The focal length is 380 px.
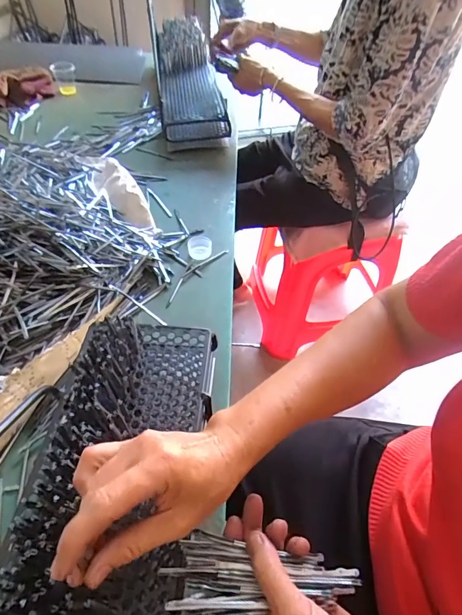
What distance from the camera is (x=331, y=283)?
149.5cm

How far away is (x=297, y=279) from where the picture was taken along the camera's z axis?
3.418ft

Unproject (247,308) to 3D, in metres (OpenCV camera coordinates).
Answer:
(0.059, 0.005, 1.345)

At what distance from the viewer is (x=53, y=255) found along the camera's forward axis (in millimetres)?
546

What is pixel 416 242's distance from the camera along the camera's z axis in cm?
103.3

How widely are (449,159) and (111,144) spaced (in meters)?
0.809

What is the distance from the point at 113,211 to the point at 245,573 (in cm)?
60.3

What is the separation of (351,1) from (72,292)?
2.339 ft

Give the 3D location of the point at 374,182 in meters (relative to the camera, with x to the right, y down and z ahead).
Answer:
(0.330, -0.287, 0.868)

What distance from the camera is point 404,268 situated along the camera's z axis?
1031 mm

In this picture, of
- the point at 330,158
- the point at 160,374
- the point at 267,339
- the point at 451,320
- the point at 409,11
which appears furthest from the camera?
the point at 267,339

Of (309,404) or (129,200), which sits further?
(129,200)

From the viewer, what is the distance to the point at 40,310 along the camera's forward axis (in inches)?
20.51

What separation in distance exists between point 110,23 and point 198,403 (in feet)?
6.694

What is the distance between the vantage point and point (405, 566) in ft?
1.116

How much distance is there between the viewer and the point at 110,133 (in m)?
0.951

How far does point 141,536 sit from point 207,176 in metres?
0.738

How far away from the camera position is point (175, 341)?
42.7cm

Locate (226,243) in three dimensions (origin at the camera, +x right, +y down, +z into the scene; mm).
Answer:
(-8, -118, 698)

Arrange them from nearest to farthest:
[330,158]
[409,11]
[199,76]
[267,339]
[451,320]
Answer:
[451,320]
[409,11]
[330,158]
[199,76]
[267,339]

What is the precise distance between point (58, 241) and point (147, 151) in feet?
1.426

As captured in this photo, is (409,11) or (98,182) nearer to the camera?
(409,11)
